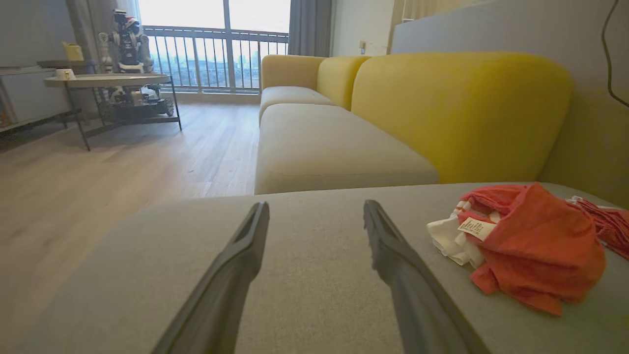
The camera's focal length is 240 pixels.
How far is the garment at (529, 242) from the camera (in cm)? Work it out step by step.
Physical span ~ 12.7 cm
Edge pixels: (513, 297), (546, 190)
Span in the image = sqrt((546 - 513)**2 + (297 - 190)**2) = 112 px
Distance from the camera = focal length * physical span / span in the image = 240 * 12.7 / 112 = 27.2 cm
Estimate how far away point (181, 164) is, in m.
1.492
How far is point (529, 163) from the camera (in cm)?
72.9
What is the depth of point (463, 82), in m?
0.719
